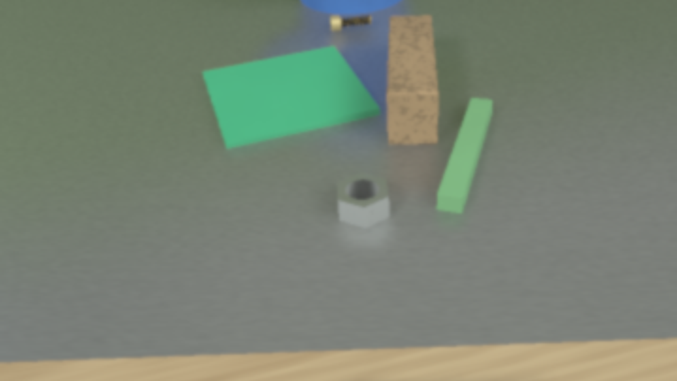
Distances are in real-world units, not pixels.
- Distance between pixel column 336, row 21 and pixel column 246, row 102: 9 cm
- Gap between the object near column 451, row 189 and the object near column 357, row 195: 2 cm
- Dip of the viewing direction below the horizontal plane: 37 degrees
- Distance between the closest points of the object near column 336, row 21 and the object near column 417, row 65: 4 cm
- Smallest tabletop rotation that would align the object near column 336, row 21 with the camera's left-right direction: 5 degrees
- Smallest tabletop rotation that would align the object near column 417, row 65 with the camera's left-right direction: 86 degrees
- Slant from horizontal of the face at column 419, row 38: 0 degrees
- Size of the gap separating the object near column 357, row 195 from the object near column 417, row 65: 4 cm
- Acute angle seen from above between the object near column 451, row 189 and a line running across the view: 71 degrees
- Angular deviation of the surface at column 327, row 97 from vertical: 90 degrees
